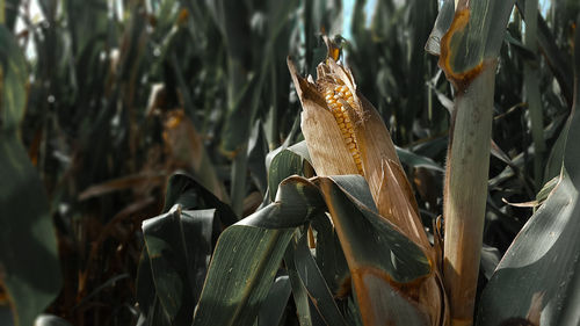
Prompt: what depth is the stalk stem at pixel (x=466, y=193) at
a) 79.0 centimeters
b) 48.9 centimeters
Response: a

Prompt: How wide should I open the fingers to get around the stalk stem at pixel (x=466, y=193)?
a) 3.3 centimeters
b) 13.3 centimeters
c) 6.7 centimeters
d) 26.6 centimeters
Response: a

